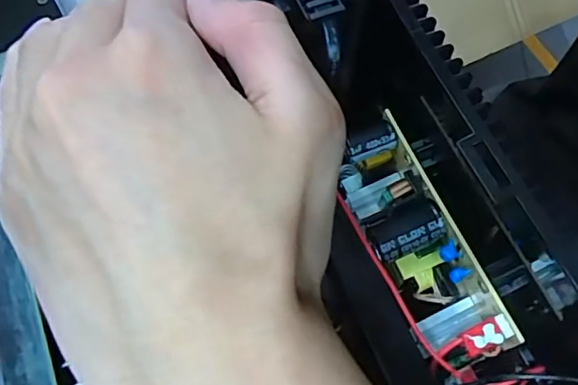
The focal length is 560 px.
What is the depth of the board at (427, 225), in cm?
21.8
